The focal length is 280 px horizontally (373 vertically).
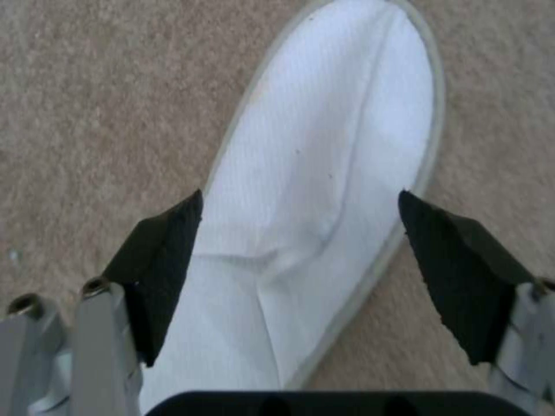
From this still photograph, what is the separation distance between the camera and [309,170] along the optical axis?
0.160 metres

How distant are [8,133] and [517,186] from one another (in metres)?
0.343

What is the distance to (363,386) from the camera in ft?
0.468

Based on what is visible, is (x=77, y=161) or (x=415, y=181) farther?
(x=77, y=161)

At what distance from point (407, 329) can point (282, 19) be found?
170 mm

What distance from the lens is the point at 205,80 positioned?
193 millimetres

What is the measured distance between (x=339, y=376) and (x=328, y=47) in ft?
0.481

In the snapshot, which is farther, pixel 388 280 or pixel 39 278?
pixel 39 278

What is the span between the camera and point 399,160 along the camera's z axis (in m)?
0.160

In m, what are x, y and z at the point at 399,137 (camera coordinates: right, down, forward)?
(0.072, -0.031, 0.162)

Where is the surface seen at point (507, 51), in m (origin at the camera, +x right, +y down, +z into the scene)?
(0.143, -0.072, 0.169)

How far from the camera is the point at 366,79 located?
166 mm

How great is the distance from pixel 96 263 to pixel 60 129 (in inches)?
3.38

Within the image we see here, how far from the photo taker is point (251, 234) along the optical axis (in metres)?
0.158

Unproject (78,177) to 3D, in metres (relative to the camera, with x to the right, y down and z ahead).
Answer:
(-0.139, -0.015, 0.190)

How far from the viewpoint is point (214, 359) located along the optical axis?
149 mm

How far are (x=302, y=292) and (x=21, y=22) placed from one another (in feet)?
0.926

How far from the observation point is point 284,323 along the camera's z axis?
0.149 metres

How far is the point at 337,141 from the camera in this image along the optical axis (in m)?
0.160

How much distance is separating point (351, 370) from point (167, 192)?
0.137 meters
